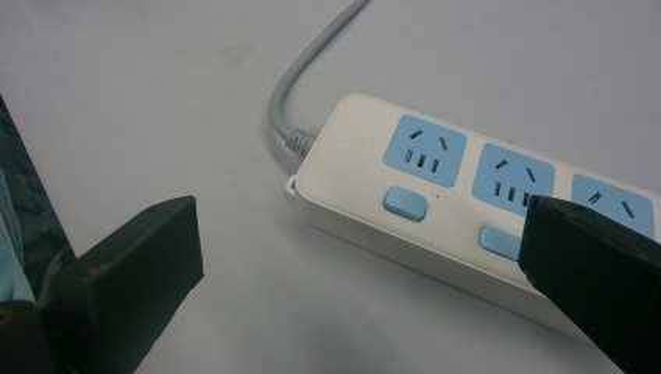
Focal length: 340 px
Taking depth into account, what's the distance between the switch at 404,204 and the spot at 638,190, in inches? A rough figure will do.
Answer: 4 inches
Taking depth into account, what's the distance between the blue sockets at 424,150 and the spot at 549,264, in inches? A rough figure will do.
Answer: 4 inches
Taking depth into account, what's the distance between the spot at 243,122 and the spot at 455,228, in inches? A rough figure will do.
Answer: 5 inches
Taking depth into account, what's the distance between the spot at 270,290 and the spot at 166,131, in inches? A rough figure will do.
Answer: 5 inches
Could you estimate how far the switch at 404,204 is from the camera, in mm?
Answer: 146 millimeters
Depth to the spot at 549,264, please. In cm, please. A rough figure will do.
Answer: 8 centimeters
